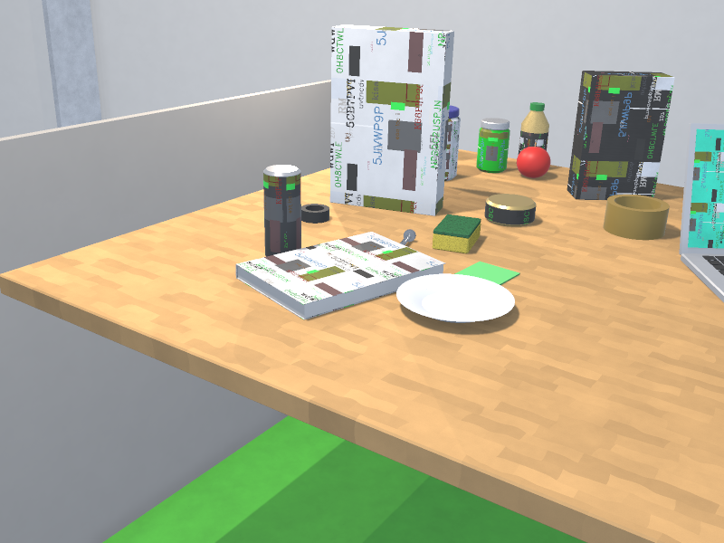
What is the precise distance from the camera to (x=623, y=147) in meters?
1.425

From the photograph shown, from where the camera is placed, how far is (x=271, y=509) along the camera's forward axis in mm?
1765

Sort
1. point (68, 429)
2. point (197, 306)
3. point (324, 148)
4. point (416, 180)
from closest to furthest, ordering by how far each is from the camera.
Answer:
point (197, 306) < point (416, 180) < point (68, 429) < point (324, 148)

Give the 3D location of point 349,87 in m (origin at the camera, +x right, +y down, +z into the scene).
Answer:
(-0.021, -0.312, 1.317)

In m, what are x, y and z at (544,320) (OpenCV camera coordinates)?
(0.227, 0.061, 0.965)

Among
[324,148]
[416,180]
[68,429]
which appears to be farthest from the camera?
[324,148]

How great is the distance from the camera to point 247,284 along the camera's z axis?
104.5 cm

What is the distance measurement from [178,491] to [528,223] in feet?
3.470

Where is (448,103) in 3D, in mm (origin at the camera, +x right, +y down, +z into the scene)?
(146, -284, 1315)

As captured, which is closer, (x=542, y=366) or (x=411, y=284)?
(x=542, y=366)

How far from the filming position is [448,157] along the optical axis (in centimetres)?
153.6

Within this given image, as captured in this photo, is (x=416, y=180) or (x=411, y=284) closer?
(x=411, y=284)

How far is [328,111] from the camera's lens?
77.01 inches

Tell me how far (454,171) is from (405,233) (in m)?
0.392

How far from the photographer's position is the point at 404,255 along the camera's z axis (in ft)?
3.625

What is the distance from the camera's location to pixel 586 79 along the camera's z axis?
1.404 m

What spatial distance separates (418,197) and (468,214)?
0.307ft

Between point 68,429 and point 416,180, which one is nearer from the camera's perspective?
point 416,180

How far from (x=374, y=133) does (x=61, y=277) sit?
0.566 m

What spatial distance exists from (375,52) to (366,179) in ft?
0.711

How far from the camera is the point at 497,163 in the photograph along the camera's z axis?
5.299 feet

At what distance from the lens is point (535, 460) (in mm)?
695

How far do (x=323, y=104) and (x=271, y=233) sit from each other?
903mm
